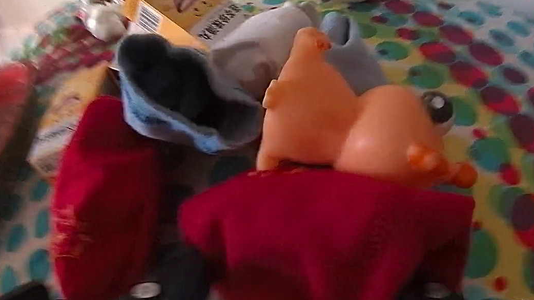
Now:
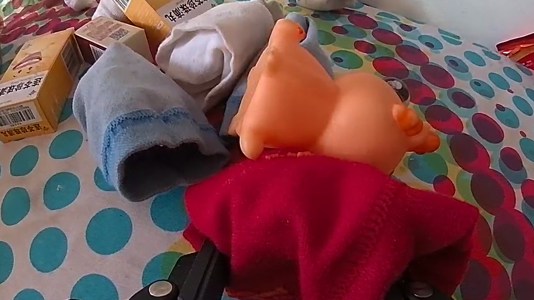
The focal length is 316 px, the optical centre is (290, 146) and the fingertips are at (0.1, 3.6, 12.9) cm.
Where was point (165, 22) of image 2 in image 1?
[201, 41]
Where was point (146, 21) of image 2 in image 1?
[181, 43]
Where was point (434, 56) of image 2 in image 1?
[477, 32]
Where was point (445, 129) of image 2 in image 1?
[503, 111]
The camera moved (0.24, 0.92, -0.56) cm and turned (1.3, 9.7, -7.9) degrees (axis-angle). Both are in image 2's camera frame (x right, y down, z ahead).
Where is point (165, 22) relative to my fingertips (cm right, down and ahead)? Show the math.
Match in image 1: (201, 41)
Lens distortion: too large to triangulate
Depth by eye ≈ 18.6 cm
Right of the camera ≈ -8.3 cm
Down from the camera ≈ -8.2 cm
From the fingertips = (right, down, depth) - fingertips = (-8.3, -8.2, 18.6) - (0.1, 3.6, 12.9) = (-8.4, -11.8, 5.7) cm
Would closing now pinch that exact spot? no
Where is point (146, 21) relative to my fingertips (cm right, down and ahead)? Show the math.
Match in image 1: (181, 43)
Lens distortion: too large to triangulate
Depth by eye ≈ 18.9 cm
Right of the camera ≈ -9.9 cm
Down from the camera ≈ -8.6 cm
From the fingertips = (right, down, depth) - fingertips = (-9.9, -8.6, 18.9) - (0.1, 3.6, 12.9) = (-10.0, -12.2, 6.0) cm
Would closing now pinch that exact spot? no
